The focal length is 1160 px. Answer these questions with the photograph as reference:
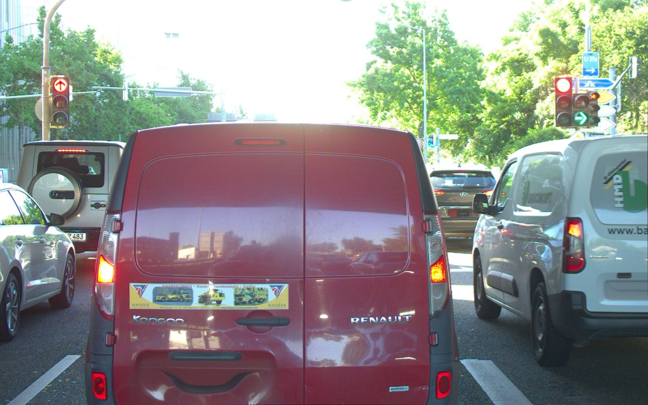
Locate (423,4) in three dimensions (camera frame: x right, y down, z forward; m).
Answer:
(6.52, -12.41, 74.53)

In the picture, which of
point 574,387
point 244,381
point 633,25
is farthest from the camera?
point 633,25

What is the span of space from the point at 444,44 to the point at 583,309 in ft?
212

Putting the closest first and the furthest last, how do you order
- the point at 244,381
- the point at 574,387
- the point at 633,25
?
1. the point at 244,381
2. the point at 574,387
3. the point at 633,25

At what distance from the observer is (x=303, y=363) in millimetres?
5090

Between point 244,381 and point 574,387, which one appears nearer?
point 244,381

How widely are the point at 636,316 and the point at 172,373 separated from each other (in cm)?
423

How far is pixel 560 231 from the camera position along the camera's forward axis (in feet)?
28.5

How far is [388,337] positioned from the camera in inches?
202

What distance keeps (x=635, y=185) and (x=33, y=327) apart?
20.1ft

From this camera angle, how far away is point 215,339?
200 inches

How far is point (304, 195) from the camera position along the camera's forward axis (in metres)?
5.16

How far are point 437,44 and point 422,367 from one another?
67.2m

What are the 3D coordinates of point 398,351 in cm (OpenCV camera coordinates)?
(34, 67, 512)

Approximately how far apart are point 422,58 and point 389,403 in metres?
66.8

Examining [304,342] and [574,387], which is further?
[574,387]

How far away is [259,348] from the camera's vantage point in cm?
505

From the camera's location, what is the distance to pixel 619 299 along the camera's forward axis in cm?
819

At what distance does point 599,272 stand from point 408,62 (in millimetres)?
67173

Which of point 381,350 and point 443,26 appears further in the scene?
point 443,26

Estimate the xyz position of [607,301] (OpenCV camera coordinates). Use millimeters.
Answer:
(2025, 727, 8192)

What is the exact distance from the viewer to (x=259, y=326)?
5.09 meters

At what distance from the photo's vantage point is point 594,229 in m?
8.20
